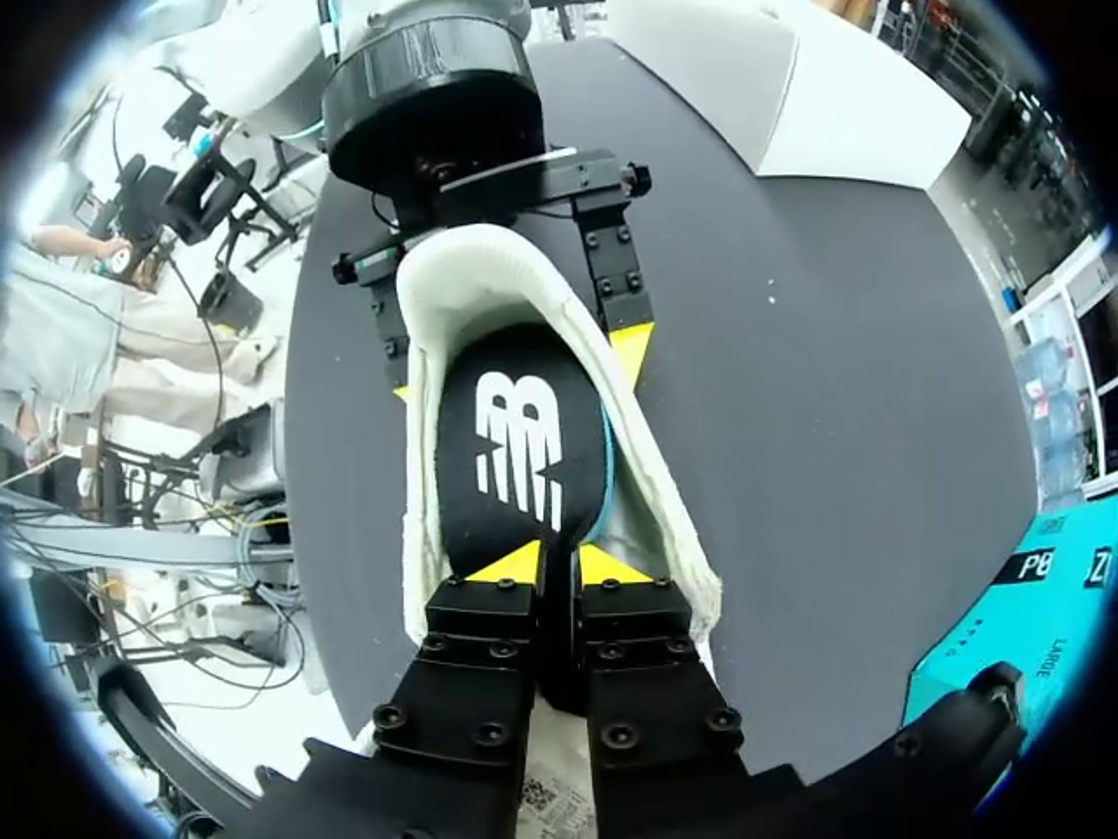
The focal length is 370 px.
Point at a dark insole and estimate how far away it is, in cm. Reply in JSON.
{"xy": [521, 462], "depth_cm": 11.7}
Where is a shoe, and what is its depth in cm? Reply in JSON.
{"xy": [514, 367], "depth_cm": 12.5}
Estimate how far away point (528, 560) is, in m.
0.099
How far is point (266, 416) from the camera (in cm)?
71.9
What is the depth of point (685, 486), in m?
0.181
